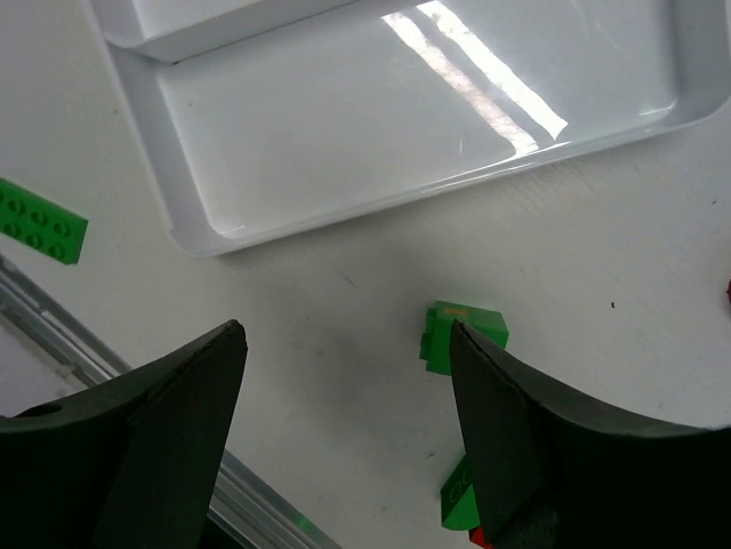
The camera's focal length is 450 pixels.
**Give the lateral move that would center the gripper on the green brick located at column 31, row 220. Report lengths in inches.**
8.0 inches to the left

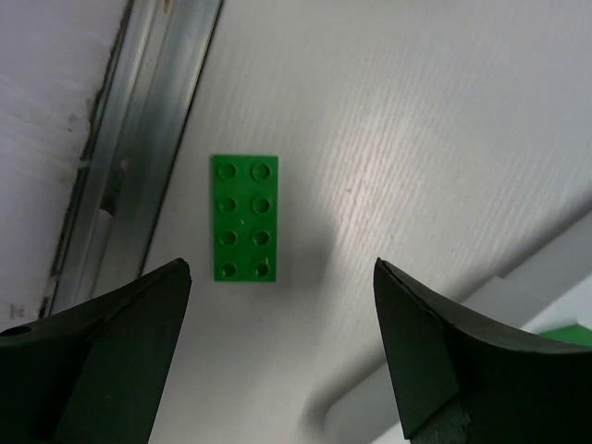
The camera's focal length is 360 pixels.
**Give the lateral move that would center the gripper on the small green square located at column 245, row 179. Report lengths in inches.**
0.7 inches to the left

